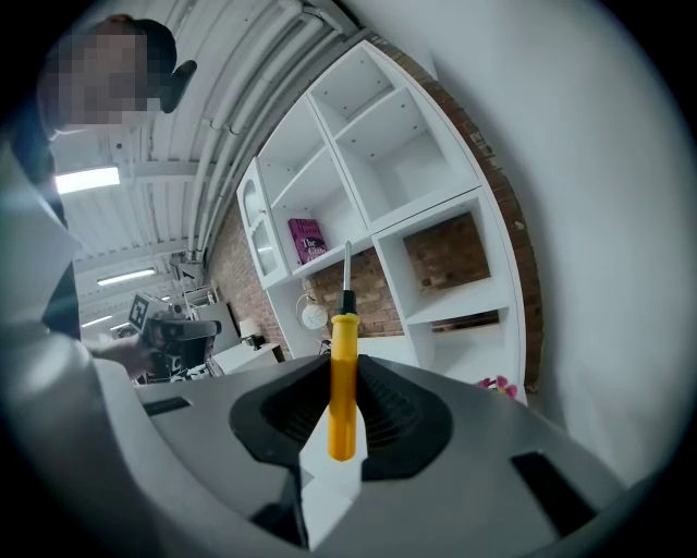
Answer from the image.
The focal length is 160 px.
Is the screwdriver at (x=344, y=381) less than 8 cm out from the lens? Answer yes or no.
no
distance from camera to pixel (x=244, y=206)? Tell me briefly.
Seen from the camera, pixel (x=244, y=206) lies at a depth of 82.8 cm.
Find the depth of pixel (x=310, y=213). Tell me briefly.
Looking through the camera, pixel (x=310, y=213) is about 86.3 cm away.
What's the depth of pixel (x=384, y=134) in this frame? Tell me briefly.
The estimated depth of pixel (x=384, y=134) from the camera is 44.8 cm.
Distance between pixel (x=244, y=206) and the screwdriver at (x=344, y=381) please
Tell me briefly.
Going straight from pixel (x=244, y=206) to the screwdriver at (x=344, y=381) covers 107.7 cm.
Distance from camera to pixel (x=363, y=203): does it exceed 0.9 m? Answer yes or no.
no
